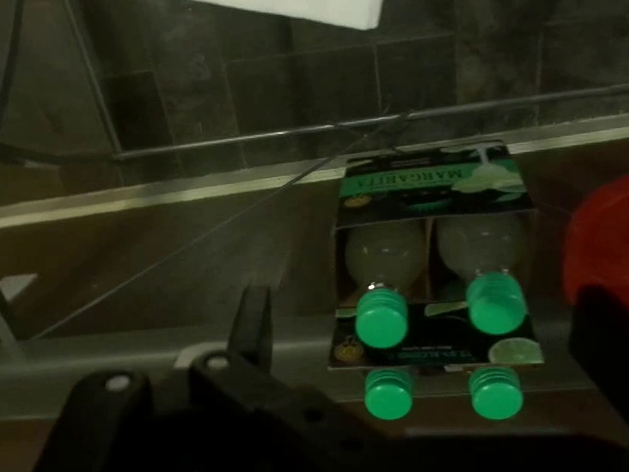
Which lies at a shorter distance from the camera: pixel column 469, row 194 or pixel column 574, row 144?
pixel column 469, row 194
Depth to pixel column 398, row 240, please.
Somewhere near 31.9 cm.
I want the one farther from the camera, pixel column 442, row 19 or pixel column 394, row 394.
Farther: pixel column 442, row 19
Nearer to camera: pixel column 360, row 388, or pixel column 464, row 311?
It looks like pixel column 464, row 311 is nearer.
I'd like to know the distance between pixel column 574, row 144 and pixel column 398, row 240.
~17.5 cm
